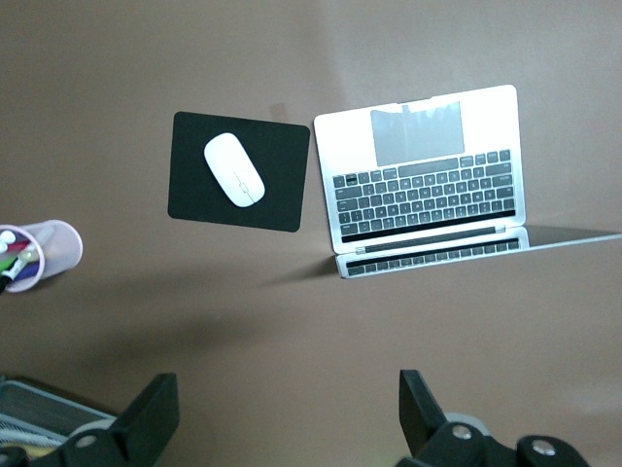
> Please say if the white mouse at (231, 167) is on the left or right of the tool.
Left.
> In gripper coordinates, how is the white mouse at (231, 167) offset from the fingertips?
4.4 in to the left, 5.1 in up and 15.8 in forward.
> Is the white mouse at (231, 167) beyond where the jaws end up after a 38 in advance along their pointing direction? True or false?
False.
